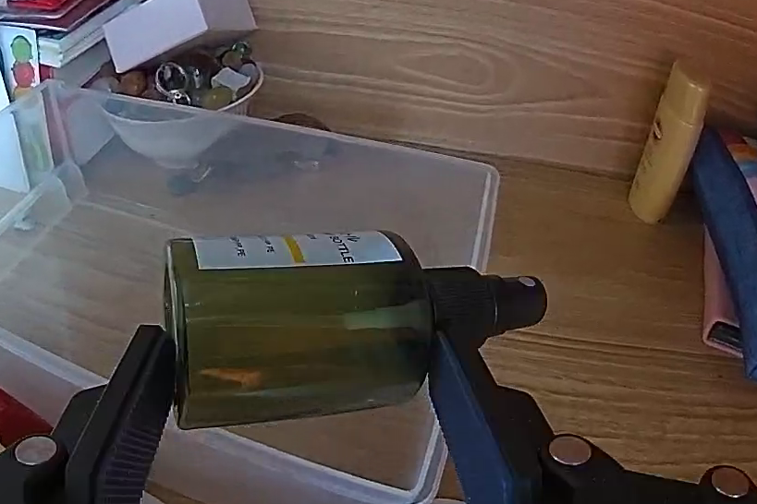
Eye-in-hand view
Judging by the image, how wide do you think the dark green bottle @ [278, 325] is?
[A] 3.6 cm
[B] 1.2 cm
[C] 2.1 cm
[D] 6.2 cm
A
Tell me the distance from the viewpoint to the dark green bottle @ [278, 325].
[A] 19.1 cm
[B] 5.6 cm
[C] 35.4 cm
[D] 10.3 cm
D
